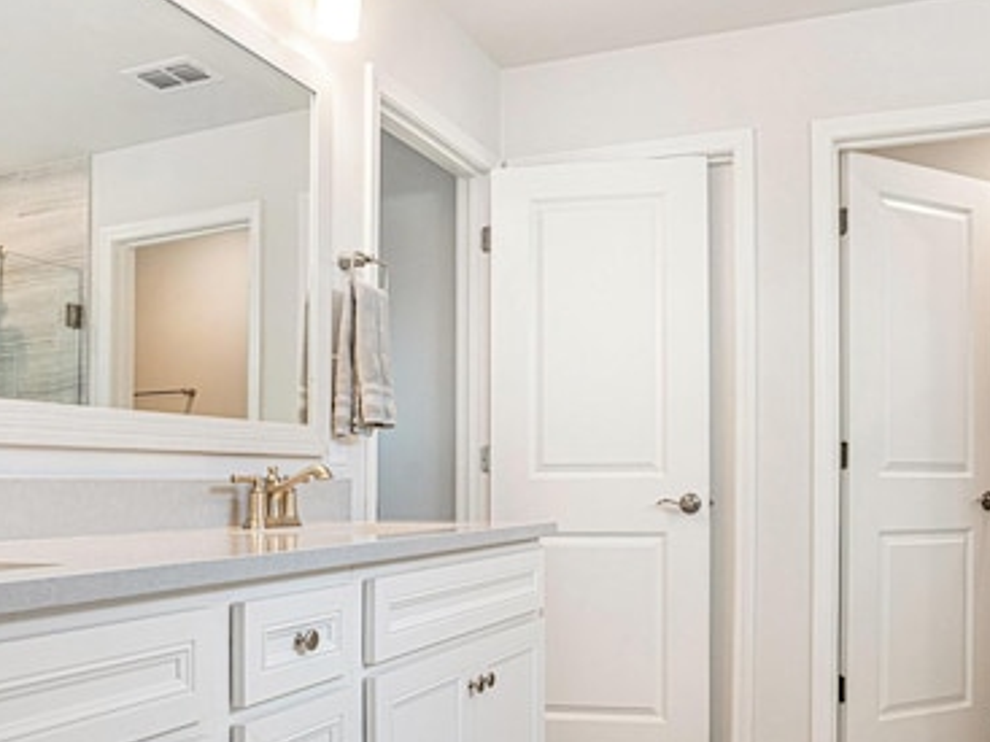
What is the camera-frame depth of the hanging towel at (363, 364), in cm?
248.2
